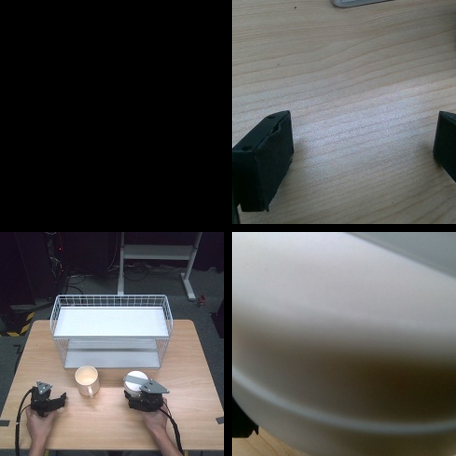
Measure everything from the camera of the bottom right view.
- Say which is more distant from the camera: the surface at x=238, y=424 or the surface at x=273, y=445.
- the surface at x=273, y=445
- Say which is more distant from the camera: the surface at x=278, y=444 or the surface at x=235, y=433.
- the surface at x=278, y=444
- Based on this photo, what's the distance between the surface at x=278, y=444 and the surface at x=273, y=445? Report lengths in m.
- 0.003 m
